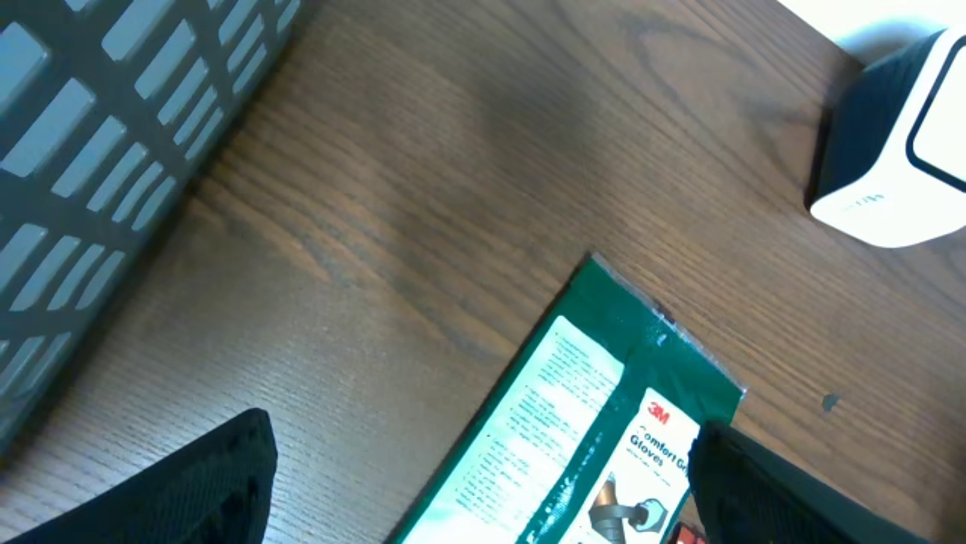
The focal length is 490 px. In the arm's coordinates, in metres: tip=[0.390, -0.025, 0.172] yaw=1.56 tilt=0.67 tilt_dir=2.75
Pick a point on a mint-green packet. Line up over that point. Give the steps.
Mint-green packet: at (562, 470)
Where the gripper would land: (389, 383)
Offset right in the image ≈ 0.094 m
Offset up in the image ≈ -0.046 m
Image right, in the arm's axes = (cos(yaw), sin(yaw)) = (cos(1.56), sin(1.56)) = (0.011, 1.000)
Image up, in the arm's axes = (-sin(yaw), cos(yaw)) = (-1.000, 0.011)
Move = offset right × image right + offset up × image up = 0.094 × (0.011, 1.000) + (-0.046) × (-1.000, 0.011) = (0.047, 0.093) m
New position = tip + move = (0.390, -0.025) + (0.047, 0.093) = (0.437, 0.068) m
Length of the move = √(0.047² + 0.093²) = 0.104 m
Already lined up (within 0.02 m)? 0.104 ≥ 0.02, so no
